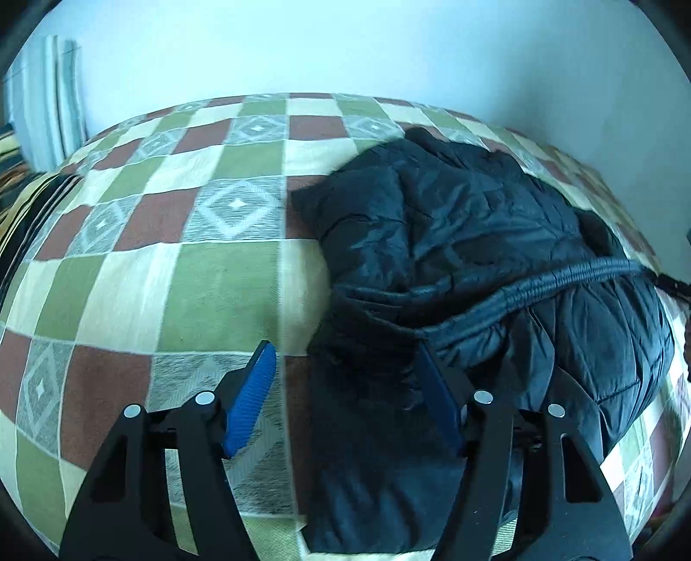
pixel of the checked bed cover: <172, 276>
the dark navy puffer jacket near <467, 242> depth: 20.1 centimetres
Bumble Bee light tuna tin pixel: not in this picture
